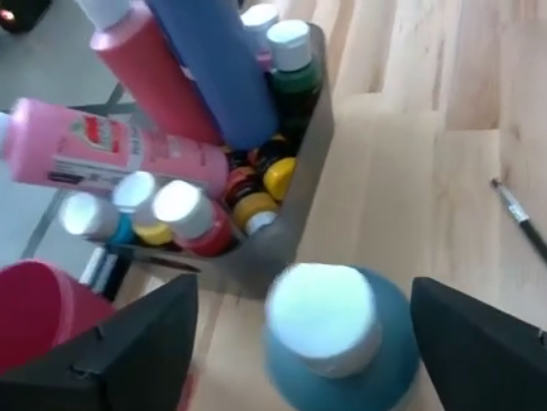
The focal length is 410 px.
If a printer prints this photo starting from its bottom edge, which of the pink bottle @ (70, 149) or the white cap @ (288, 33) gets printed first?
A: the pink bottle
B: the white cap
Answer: A: the pink bottle
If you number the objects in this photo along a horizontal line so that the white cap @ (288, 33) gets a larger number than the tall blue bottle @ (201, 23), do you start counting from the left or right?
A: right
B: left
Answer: B: left
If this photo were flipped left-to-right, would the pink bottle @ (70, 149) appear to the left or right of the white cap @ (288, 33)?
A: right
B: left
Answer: A: right
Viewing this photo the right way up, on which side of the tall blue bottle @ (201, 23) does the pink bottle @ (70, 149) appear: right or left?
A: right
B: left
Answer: B: left
